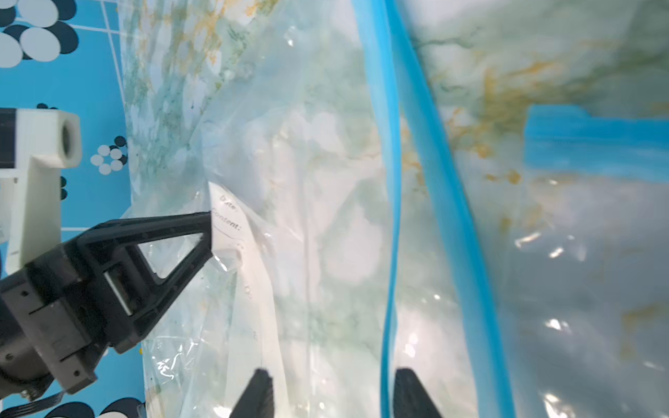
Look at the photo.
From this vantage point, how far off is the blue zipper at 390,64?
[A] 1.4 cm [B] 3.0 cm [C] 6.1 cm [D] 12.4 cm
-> D
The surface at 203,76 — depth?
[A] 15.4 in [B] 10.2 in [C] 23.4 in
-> B
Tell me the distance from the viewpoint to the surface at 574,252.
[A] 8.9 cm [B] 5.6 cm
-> A
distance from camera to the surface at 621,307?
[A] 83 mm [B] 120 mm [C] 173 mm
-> A
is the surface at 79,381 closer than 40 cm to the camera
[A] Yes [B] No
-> A
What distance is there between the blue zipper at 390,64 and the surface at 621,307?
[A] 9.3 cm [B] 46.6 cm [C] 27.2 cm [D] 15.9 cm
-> A
